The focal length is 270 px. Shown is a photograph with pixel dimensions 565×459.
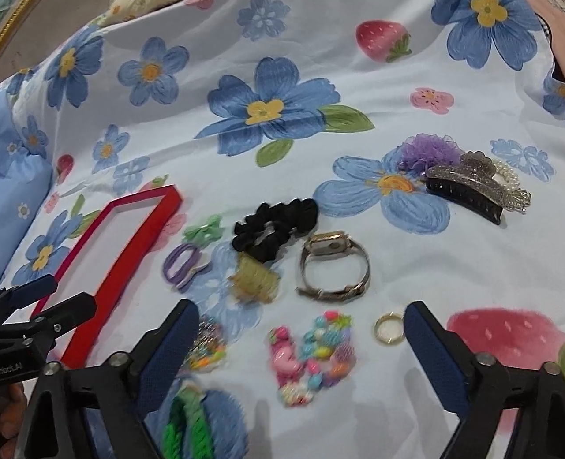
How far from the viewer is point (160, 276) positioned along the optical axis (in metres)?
0.28

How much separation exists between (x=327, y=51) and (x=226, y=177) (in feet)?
1.11

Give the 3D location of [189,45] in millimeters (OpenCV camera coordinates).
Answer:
(-210, -400, 470)

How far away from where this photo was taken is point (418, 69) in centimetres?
41.1

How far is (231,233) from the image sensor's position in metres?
0.30

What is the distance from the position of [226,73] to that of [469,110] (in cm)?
48.1

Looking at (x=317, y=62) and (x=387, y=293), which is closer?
(x=387, y=293)

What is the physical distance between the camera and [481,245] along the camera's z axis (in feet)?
0.61

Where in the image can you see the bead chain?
(205, 345)

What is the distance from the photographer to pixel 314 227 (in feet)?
0.86

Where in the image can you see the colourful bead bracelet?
[312, 358]

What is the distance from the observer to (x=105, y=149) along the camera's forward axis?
579mm

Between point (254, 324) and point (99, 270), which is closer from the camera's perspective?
point (254, 324)

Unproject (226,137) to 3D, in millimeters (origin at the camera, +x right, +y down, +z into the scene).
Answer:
(-99, -162, 454)

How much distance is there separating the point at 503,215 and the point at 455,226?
6.3cm

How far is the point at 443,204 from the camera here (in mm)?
225

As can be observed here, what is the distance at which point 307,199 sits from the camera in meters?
0.27

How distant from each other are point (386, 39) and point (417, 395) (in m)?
0.57

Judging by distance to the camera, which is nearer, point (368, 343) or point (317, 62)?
point (368, 343)
